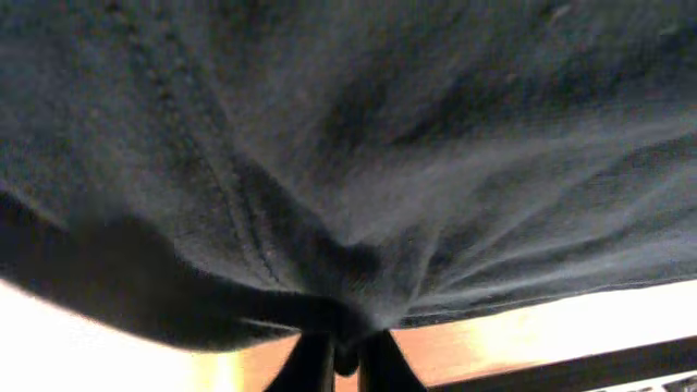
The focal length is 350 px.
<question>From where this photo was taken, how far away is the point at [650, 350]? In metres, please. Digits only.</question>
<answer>0.250</answer>
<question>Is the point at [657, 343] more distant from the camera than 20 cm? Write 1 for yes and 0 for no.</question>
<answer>1</answer>
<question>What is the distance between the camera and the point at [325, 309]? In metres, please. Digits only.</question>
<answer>0.092</answer>
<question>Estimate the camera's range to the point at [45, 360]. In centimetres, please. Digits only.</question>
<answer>9.7</answer>
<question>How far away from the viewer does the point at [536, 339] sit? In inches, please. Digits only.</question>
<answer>6.8</answer>
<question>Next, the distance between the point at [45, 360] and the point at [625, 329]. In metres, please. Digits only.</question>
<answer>0.255</answer>
